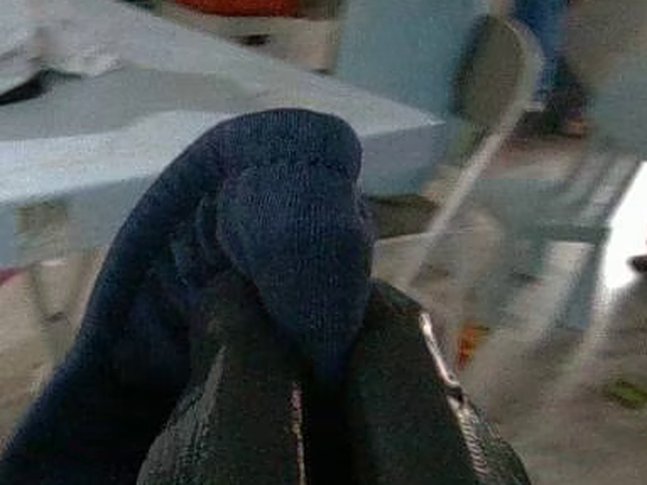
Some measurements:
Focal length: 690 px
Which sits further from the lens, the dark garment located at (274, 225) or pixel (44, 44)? Looks like pixel (44, 44).
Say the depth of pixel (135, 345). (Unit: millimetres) Around 102 mm.
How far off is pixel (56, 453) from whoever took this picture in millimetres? It's about 100 mm away.
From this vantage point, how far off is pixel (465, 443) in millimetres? Around 63 mm.
